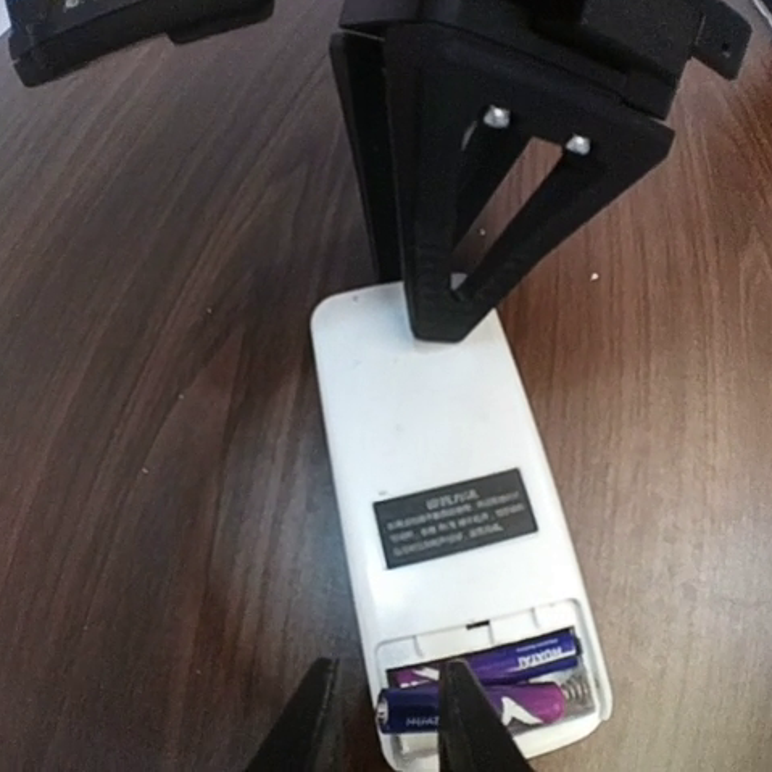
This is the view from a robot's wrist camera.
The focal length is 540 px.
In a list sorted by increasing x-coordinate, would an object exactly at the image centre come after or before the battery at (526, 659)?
before
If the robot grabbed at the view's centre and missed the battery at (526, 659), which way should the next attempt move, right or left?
right
